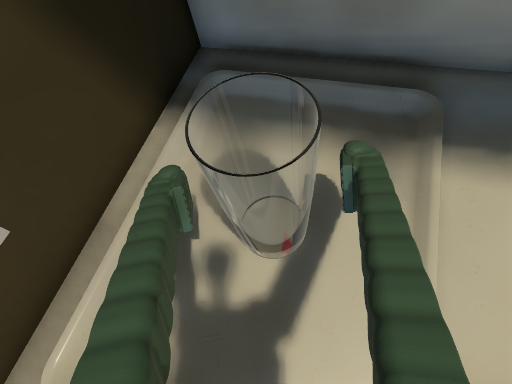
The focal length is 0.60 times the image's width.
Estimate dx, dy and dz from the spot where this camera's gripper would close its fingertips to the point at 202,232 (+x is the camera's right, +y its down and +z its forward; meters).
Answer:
(-0.058, 0.048, 0.071)

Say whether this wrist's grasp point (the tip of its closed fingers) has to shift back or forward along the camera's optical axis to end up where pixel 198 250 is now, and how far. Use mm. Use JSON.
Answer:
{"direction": "forward", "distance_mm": 62}

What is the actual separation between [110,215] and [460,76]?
424 mm

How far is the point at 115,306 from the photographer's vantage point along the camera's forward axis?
100 mm

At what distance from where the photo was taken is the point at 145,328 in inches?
3.65

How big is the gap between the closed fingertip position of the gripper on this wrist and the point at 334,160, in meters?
0.122

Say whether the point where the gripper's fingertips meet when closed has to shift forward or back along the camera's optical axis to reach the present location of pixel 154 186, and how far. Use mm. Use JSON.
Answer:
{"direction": "back", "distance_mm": 23}

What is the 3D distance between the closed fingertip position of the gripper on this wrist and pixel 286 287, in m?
0.099

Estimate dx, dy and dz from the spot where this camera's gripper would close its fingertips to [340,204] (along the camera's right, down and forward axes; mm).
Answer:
(75, 21, 67)

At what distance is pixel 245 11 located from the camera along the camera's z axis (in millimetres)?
391

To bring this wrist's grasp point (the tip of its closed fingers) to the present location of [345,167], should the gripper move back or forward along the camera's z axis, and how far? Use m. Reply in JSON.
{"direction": "back", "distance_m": 0.044}

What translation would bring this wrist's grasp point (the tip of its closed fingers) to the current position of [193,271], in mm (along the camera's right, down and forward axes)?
(-63, 81, 53)

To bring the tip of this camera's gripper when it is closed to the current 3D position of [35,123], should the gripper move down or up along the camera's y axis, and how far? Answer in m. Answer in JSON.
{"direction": "up", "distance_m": 0.044}

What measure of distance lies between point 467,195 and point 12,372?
429 mm

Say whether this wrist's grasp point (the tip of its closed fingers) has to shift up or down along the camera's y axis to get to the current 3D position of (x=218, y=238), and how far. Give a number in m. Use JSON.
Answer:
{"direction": "down", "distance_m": 0.053}

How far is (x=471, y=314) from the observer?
0.243 m

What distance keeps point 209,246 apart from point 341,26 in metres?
0.296

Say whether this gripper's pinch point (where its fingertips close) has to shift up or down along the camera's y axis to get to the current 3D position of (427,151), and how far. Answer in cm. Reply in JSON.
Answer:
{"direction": "up", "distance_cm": 3.1}

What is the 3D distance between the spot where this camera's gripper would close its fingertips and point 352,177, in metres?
0.068

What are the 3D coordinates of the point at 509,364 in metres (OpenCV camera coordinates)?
(0.181, 0.123, 0.224)
